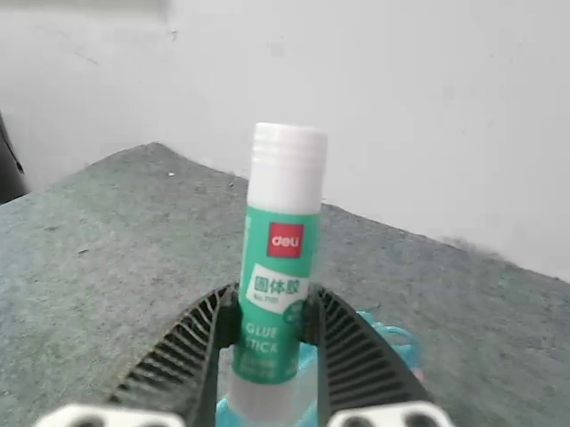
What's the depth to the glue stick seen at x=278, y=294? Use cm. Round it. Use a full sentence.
The distance from the camera to the glue stick seen at x=278, y=294 is 12 centimeters.

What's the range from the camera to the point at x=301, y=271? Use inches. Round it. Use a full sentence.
From the lens, the point at x=301, y=271 is about 5 inches away.

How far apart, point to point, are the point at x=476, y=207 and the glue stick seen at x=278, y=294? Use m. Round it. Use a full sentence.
The straight-line distance between the point at x=476, y=207 and the glue stick seen at x=278, y=294 is 0.42 meters.

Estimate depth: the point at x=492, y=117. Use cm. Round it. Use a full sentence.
The estimated depth of the point at x=492, y=117 from the camera is 41 centimeters.

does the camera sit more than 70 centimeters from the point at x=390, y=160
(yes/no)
no

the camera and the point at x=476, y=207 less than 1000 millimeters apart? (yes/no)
yes

